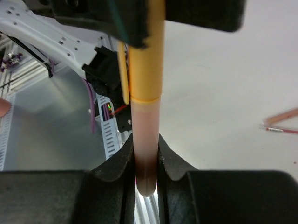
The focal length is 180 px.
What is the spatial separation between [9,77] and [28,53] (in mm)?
254

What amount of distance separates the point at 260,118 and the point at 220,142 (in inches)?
3.50

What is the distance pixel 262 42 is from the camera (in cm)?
41.7

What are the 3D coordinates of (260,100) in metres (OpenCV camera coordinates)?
(0.225, -0.024, 0.362)

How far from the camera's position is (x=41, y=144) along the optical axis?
52.2 centimetres

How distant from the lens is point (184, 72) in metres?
0.459

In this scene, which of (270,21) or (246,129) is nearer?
(246,129)

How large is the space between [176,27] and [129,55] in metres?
0.532

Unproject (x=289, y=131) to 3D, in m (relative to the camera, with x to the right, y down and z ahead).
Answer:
(0.250, 0.033, 0.319)

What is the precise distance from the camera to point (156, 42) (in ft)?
0.220

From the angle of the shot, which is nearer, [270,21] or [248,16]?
[270,21]

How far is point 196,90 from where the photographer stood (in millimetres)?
423

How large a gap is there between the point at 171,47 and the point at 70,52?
10.91 inches

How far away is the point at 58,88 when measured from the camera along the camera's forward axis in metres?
0.614

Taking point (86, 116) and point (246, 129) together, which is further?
point (86, 116)

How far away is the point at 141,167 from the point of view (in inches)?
4.29

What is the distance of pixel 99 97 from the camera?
0.524 m
